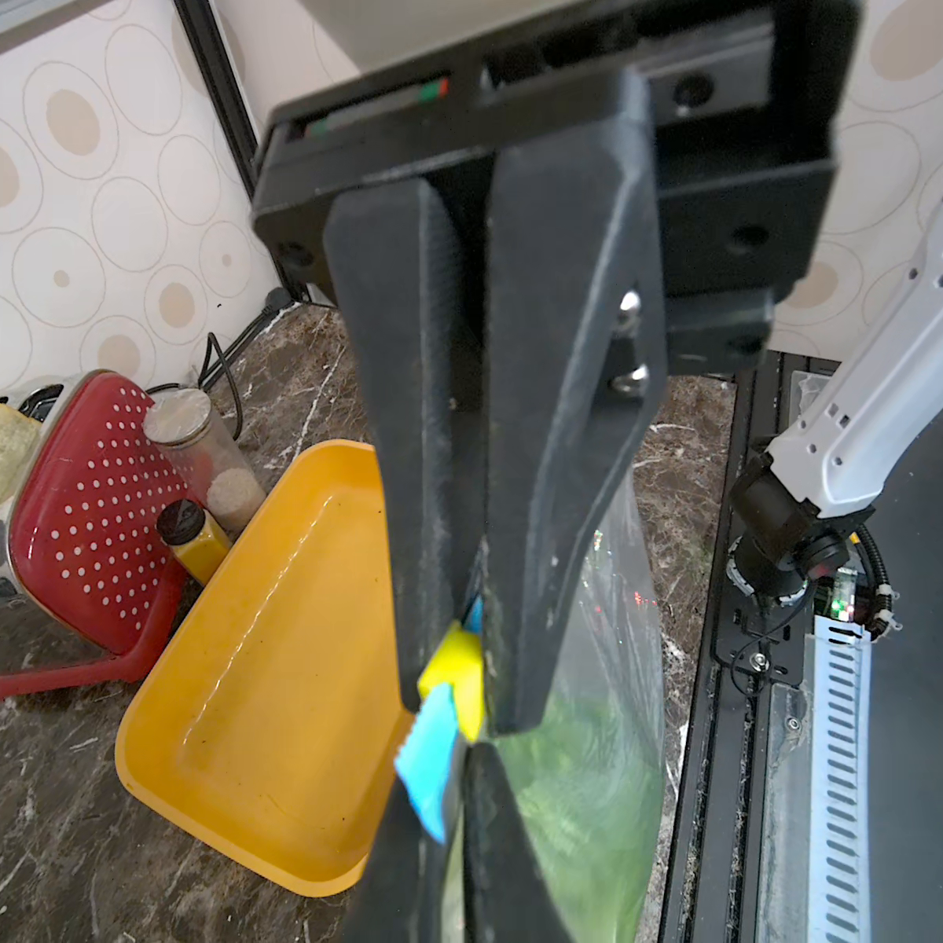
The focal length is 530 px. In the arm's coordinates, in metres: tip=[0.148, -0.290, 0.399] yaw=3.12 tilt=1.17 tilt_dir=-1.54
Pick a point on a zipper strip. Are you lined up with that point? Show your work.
Zipper strip: at (427, 763)
Spot straight below the gripper: (517, 897)
Offset right in the image ≈ 0.000 m
Offset up in the image ≈ -0.004 m
Image right, in the arm's axes = (cos(yaw), sin(yaw)) = (cos(3.12), sin(3.12)) = (-1.000, 0.022)
Image up, in the arm's axes = (-sin(yaw), cos(yaw)) = (-0.022, -1.000)
Move = offset right × image right + offset up × image up = 0.000 × (-1.000, 0.022) + (-0.004) × (-0.022, -1.000) = (0.000, 0.004) m
Target = tip + move = (0.148, -0.290) + (0.000, 0.004) = (0.148, -0.286) m
Length of the move = √(0.000² + 0.004²) = 0.004 m
Lined up (within 0.02 m)? 0.004 < 0.02, so yes
